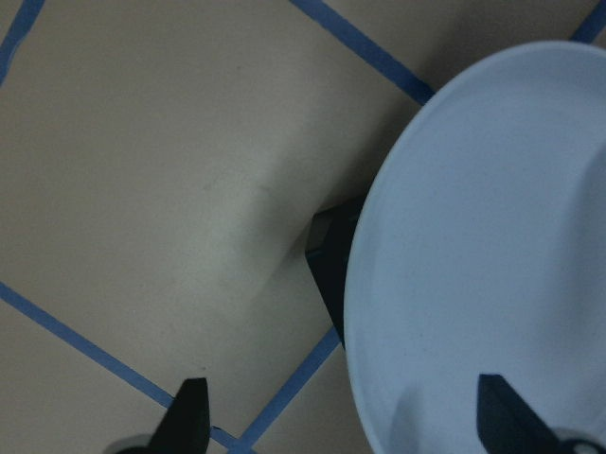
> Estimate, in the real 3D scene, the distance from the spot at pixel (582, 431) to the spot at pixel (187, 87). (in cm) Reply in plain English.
Looks like 26.1cm.
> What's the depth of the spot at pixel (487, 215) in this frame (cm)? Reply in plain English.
Estimated at 20.3cm.
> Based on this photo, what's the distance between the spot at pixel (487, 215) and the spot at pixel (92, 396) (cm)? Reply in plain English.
~25.7cm
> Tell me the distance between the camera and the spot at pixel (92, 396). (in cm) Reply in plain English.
It's roughly 27.7cm from the lens.
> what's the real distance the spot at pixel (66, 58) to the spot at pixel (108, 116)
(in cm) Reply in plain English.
I get 3.6cm.
